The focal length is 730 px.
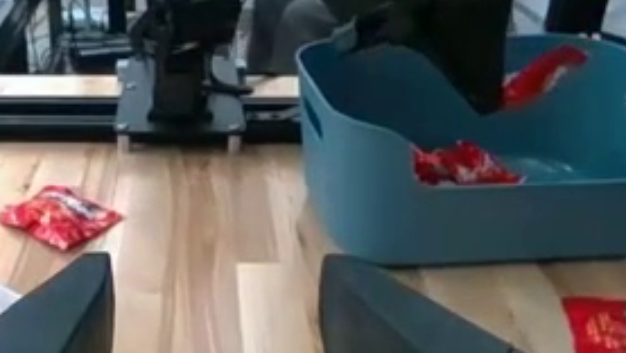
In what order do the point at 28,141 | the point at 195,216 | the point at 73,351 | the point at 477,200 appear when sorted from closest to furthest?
1. the point at 73,351
2. the point at 477,200
3. the point at 195,216
4. the point at 28,141

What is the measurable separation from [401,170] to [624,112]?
251 millimetres

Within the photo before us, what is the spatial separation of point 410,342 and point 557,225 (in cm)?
50.2

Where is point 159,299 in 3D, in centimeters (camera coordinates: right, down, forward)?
(-10.7, 8.5, 49.8)

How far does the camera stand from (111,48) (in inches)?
106.15

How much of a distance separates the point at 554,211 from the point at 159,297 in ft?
0.917

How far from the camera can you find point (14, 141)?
69.0 centimetres

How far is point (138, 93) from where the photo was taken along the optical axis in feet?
2.440

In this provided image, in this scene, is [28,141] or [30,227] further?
[28,141]

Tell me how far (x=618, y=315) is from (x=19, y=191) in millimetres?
464

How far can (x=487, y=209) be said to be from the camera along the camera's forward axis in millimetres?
535

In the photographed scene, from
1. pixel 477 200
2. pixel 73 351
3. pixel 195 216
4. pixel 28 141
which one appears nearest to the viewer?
pixel 73 351

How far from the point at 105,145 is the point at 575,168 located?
0.428 m

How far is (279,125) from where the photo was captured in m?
0.734

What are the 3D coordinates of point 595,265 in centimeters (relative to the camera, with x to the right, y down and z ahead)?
(20.0, 6.5, 58.9)

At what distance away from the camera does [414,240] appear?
0.539 meters

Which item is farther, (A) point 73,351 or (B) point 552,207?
(B) point 552,207

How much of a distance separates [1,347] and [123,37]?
9.475ft

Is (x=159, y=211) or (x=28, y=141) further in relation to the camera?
(x=28, y=141)

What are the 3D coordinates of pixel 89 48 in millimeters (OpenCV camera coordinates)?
(-851, -488, 2681)

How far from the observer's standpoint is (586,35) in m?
0.727

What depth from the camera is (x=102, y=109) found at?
75.0 centimetres

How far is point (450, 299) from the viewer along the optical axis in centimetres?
53.3
